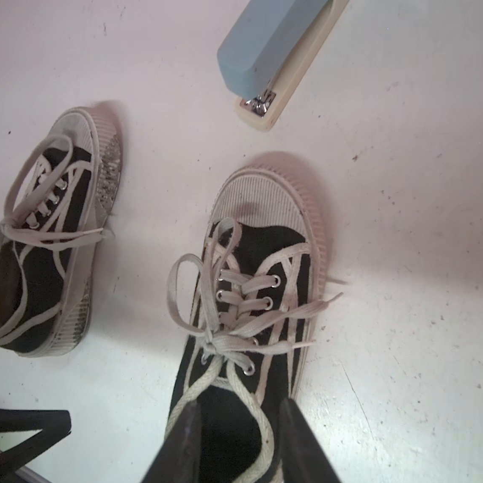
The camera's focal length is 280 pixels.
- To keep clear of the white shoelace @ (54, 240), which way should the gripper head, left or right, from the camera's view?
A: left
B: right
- B
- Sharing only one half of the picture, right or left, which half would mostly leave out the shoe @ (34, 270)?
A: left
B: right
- B
